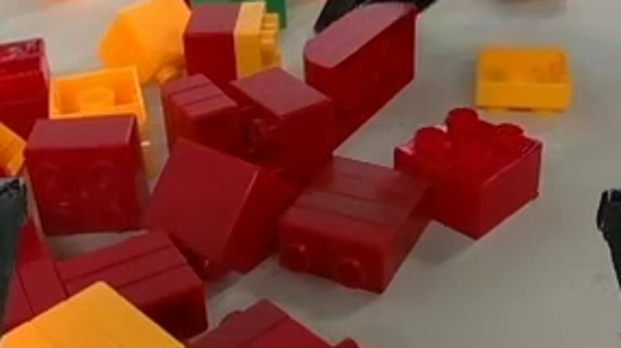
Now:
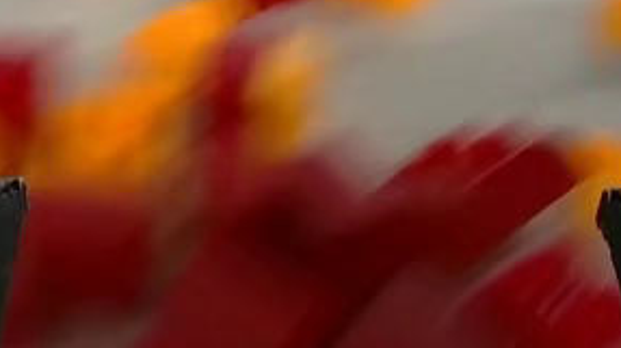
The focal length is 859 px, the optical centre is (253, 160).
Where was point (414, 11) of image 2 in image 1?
out of view
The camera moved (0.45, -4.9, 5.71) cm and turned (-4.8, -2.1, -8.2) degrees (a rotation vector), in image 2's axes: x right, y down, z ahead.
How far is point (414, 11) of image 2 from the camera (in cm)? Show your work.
Match in image 1: out of view, so can't triangulate
Estimated depth ≈ 35.3 cm
